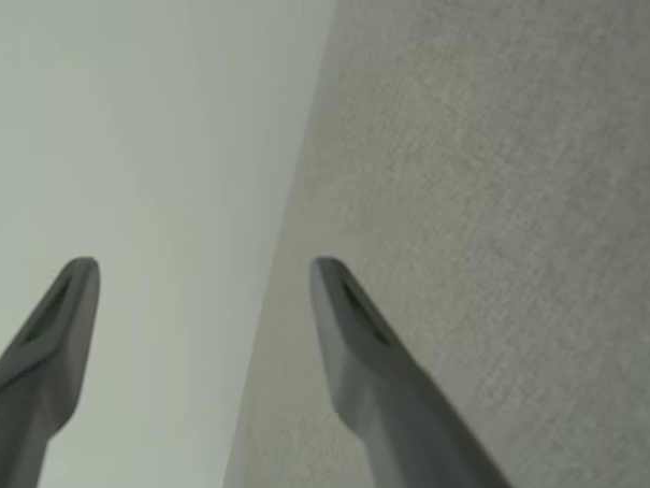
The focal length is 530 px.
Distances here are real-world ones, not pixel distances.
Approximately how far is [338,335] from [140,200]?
588 mm

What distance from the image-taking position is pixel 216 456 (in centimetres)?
90.6

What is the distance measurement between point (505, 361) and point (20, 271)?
635 millimetres

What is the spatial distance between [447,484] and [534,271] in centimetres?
11.3

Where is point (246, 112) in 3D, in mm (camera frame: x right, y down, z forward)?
(-91, -155, 611)

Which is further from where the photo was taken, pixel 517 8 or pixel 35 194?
pixel 35 194

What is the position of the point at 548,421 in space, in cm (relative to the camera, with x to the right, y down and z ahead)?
(6.1, 5.0, 16.3)

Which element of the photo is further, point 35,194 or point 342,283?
point 35,194

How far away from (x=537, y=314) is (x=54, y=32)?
0.539m

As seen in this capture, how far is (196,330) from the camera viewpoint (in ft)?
2.471

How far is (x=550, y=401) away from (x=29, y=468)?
0.462 ft

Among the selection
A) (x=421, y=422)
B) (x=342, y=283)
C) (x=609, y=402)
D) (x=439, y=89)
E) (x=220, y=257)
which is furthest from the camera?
(x=220, y=257)

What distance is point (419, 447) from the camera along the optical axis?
0.236 ft

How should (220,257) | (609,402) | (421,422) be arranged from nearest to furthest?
(421,422)
(609,402)
(220,257)

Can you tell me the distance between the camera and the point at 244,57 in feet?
1.902

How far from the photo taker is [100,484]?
86.8 centimetres

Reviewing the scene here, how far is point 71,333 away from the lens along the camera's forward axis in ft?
0.270

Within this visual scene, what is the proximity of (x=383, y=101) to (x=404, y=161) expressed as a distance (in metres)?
0.039

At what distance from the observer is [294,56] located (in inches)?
23.49

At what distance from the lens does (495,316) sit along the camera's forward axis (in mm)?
181

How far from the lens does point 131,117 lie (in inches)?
22.54

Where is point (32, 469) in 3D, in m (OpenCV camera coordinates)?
(-0.041, 0.033, 0.068)

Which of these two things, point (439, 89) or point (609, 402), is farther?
point (439, 89)
